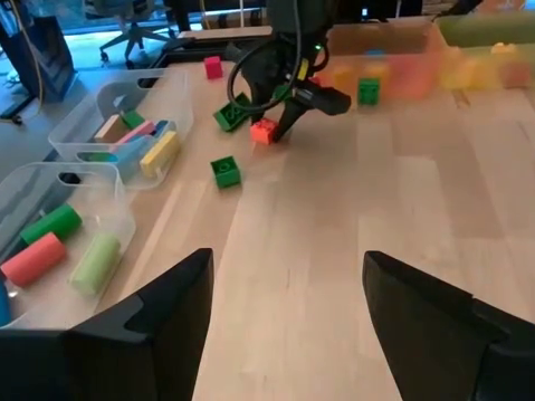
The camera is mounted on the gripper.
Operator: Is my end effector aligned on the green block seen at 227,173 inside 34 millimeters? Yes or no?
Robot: No
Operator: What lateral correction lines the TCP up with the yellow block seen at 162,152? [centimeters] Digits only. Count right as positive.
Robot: -12.8
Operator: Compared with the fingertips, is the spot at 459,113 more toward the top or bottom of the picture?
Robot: Top
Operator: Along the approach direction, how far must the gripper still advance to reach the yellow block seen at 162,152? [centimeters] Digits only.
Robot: 39.8
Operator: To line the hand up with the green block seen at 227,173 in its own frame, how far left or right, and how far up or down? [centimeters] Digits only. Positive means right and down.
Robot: -3.6, 6.3
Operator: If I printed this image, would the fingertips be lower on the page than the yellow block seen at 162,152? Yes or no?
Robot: Yes
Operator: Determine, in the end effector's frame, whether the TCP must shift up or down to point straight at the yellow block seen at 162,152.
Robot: down
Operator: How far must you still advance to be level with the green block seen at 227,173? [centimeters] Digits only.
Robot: 34.4
